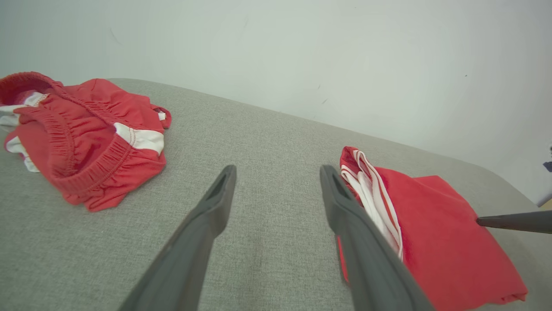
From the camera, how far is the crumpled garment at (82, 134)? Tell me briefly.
I'd say 0.192 m.
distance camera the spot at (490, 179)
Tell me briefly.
Its depth is about 0.475 m.
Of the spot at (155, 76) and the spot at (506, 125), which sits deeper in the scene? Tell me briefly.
I'd go with the spot at (506, 125).
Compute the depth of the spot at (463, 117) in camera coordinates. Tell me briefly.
I'd estimate 0.642 m.
